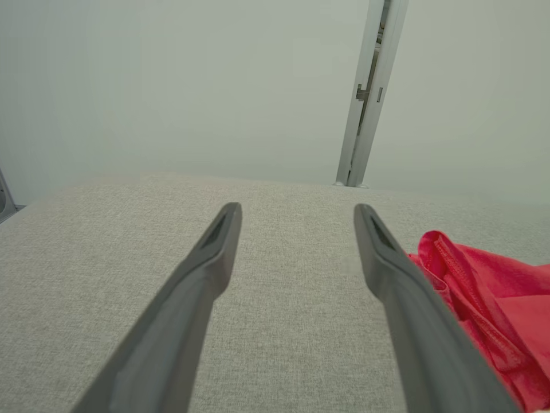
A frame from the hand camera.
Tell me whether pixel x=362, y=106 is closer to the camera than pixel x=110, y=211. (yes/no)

No.

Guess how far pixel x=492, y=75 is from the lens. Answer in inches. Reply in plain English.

Measured from the camera, pixel x=492, y=75 is 24 inches away.

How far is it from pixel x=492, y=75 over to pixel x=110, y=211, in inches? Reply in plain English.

From pixel x=492, y=75 to pixel x=110, y=211 it is 33 inches.

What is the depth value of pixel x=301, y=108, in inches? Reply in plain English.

Pixel x=301, y=108 is at a depth of 27 inches.

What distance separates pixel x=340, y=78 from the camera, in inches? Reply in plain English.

The z-distance from the camera to pixel x=340, y=78 is 26 inches.

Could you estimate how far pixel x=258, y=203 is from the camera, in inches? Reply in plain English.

The camera's distance to pixel x=258, y=203 comes out to 15 inches.

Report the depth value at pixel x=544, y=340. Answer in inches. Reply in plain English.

In this image, the depth of pixel x=544, y=340 is roughly 7 inches.

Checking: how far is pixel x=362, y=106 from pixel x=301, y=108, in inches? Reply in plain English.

The estimated distance from pixel x=301, y=108 to pixel x=362, y=106 is 6 inches.

